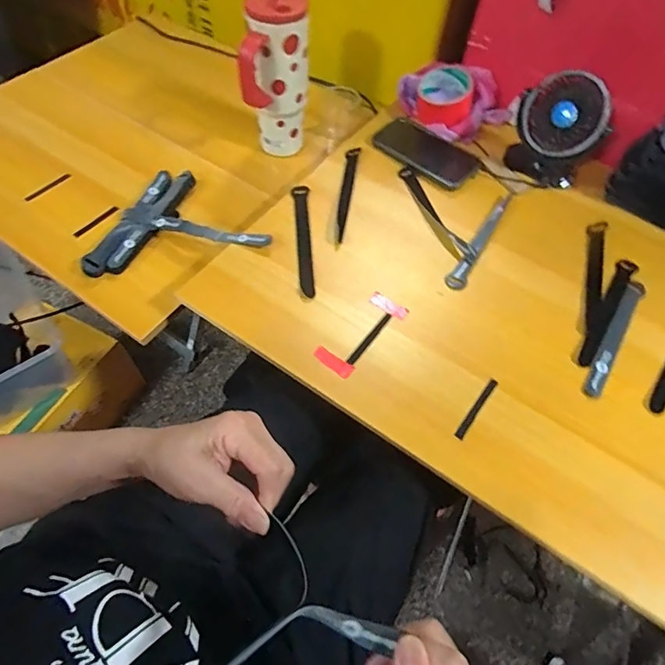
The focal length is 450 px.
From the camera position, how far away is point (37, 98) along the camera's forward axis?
0.860 meters

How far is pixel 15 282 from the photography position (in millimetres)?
917

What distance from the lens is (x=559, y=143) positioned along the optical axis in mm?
634

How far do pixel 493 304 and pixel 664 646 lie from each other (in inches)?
31.12

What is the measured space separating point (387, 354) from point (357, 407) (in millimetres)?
72

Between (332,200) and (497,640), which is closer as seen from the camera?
(332,200)

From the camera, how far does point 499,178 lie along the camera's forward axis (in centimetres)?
68.6

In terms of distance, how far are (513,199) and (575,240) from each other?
10.4 centimetres

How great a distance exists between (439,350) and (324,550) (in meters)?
0.252

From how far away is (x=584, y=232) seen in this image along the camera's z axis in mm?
626

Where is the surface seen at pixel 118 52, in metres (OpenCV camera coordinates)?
(-0.432, -0.564, 0.906)

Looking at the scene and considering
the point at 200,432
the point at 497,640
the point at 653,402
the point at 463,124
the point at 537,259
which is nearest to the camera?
the point at 200,432

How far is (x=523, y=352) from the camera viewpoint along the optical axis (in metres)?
0.531

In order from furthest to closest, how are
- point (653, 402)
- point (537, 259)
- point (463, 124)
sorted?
1. point (463, 124)
2. point (537, 259)
3. point (653, 402)

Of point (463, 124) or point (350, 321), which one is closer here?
point (350, 321)

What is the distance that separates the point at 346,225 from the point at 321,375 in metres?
0.229

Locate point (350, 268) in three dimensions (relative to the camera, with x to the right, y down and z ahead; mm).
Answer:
(24, -83, 578)

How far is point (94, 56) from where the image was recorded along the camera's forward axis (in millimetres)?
909

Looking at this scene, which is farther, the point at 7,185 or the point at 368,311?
the point at 7,185

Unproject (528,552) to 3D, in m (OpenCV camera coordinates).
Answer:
(0.404, 0.452, 0.924)

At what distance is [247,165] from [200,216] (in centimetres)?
14.8

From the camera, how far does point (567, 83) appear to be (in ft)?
2.030

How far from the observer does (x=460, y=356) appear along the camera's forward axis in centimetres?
52.7
